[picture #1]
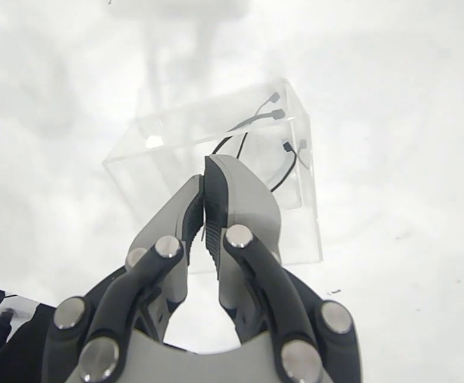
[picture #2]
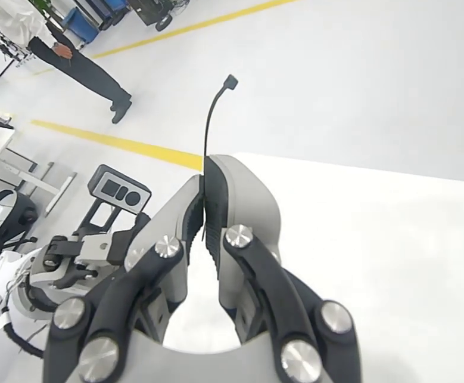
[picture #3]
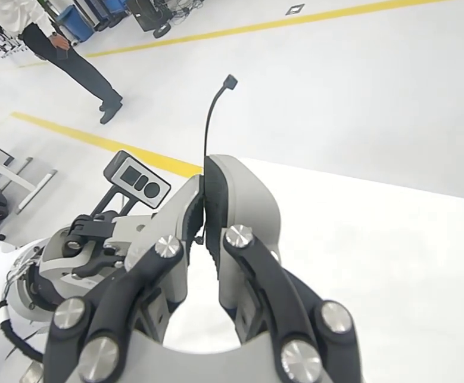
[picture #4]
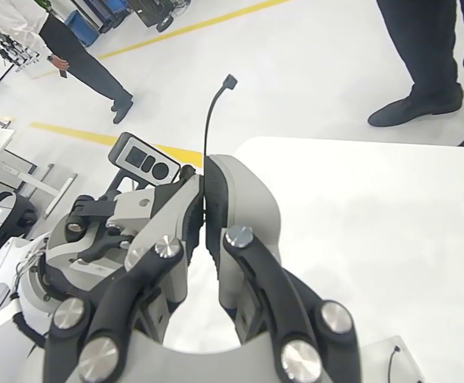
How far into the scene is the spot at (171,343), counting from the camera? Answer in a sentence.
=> Seen from the camera, the spot at (171,343) lies at a depth of 42.6 cm.
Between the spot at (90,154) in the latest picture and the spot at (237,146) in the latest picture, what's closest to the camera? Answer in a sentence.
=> Between the spot at (237,146) in the latest picture and the spot at (90,154) in the latest picture, the nearer to the camera turns out to be the spot at (237,146) in the latest picture.
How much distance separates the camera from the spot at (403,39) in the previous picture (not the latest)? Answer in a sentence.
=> The spot at (403,39) in the previous picture (not the latest) appears at a camera distance of 153.6 cm.
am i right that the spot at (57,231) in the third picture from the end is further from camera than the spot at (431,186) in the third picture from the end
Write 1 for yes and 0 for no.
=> 1
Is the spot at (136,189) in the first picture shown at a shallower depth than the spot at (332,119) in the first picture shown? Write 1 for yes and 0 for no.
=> 0
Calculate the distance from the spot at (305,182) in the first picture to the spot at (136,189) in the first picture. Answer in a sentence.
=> The straight-line distance between the spot at (305,182) in the first picture and the spot at (136,189) in the first picture is 11.2 cm.
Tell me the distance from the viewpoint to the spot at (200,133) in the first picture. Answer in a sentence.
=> The depth of the spot at (200,133) in the first picture is 15.0 cm.
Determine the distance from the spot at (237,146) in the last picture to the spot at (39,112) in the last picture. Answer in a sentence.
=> The actual distance between the spot at (237,146) in the last picture and the spot at (39,112) in the last picture is close to 454.7 cm.
